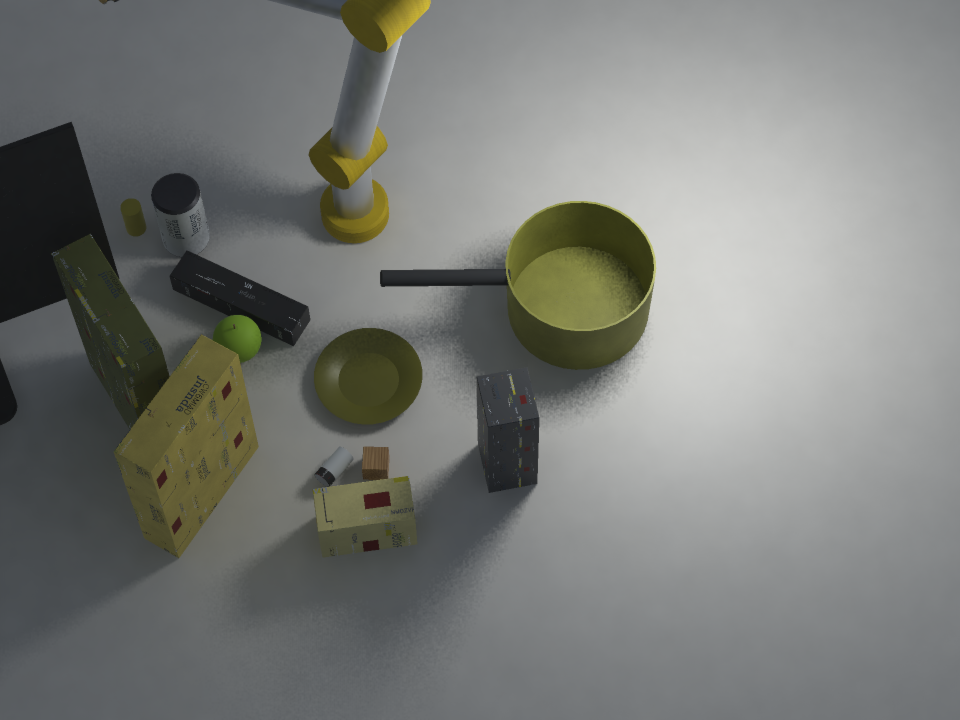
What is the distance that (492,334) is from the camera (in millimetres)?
3070

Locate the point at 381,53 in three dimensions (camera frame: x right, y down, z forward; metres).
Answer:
(-0.118, -0.366, 2.690)

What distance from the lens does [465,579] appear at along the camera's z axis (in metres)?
2.903

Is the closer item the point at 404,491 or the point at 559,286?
the point at 404,491

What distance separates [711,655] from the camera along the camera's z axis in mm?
2852

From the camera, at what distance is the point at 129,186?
10.452 feet

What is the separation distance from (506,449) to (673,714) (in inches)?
15.43

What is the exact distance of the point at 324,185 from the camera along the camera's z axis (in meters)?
3.184

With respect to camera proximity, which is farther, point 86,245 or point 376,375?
point 376,375

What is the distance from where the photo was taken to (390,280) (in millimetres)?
2949

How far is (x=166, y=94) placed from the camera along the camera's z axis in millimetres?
3258

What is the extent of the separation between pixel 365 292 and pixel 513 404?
0.392 m

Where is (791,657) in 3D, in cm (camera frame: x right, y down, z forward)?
(39.4, 37.6, 285.0)

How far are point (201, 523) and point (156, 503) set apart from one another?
165 millimetres

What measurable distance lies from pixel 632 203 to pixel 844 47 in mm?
414

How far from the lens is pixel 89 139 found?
322.3cm

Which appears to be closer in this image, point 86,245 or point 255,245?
point 86,245
